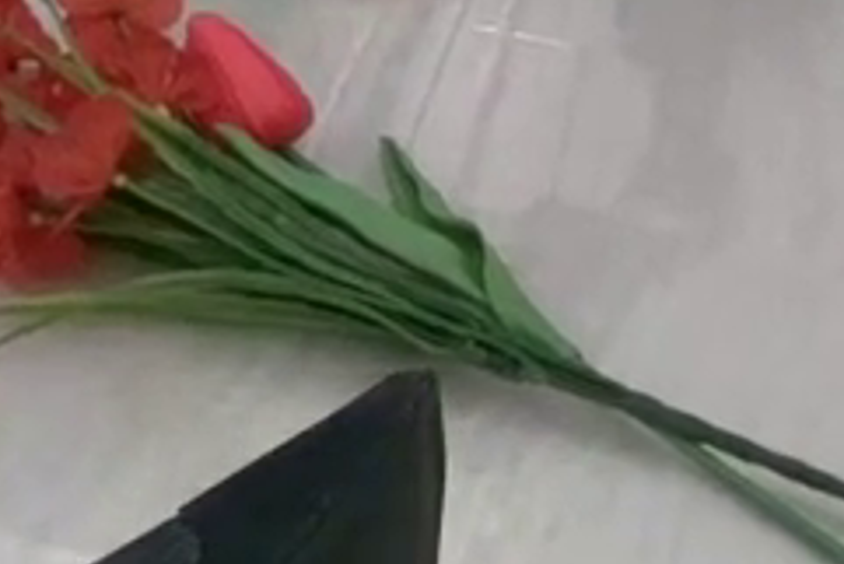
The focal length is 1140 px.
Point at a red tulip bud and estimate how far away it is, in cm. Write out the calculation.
Position in the image: (239, 82)
Opposite edges: (188, 26), (300, 137)
Span in pixels = √((300 − 188)² + (137 − 26)²) = 158 px
Real span ≈ 4.4 cm
Depth = focal length × real span / span in pixels = 1140 × 4.4 / 158 = 31.7 cm
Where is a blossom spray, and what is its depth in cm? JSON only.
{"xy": [36, 64], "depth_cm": 29.2}
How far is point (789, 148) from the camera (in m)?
0.40
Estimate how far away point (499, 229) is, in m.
0.34
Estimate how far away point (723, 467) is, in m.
0.29
